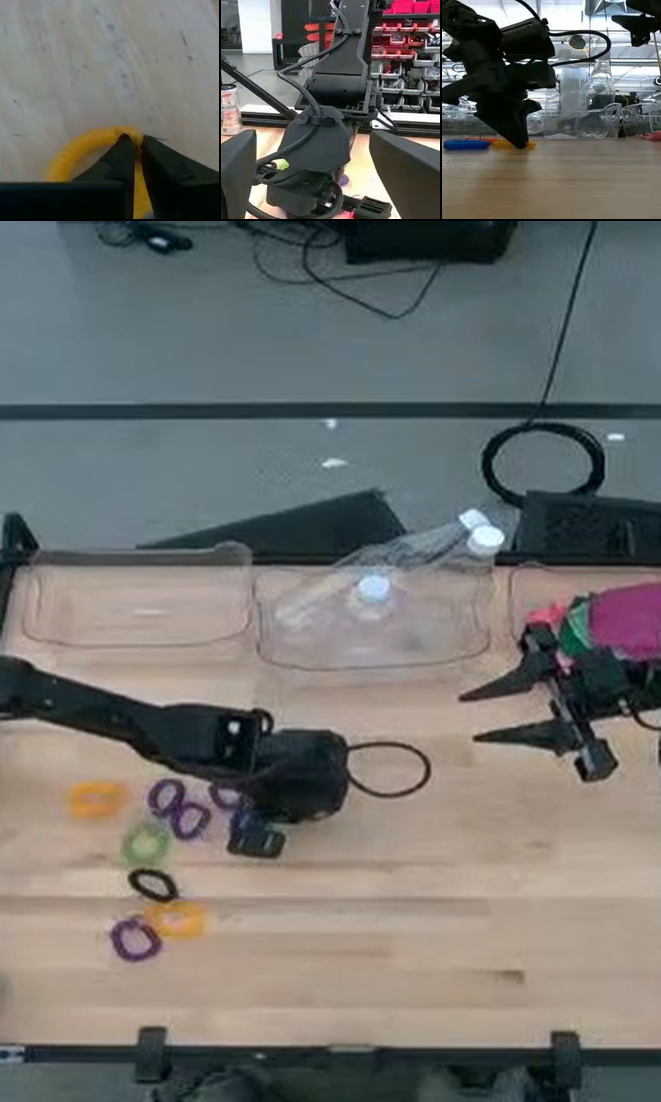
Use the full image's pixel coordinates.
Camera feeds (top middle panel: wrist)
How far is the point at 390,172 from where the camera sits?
0.337 ft

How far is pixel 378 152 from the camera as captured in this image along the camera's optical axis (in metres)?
0.113

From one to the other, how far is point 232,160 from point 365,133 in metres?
0.618

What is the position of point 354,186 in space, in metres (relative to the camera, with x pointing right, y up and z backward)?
(0.042, -0.140, -0.475)

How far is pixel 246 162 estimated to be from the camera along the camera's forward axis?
0.283 ft

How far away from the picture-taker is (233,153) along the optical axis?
7.8 cm

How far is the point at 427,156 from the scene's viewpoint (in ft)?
0.290

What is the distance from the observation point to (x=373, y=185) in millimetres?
483

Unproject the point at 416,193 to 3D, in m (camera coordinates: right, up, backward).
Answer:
(0.027, -0.027, -0.089)

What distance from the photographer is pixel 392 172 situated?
0.102m

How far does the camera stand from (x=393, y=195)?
0.102m

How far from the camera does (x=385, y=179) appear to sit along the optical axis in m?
0.107

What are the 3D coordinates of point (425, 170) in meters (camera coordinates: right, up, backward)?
(0.029, -0.019, -0.084)
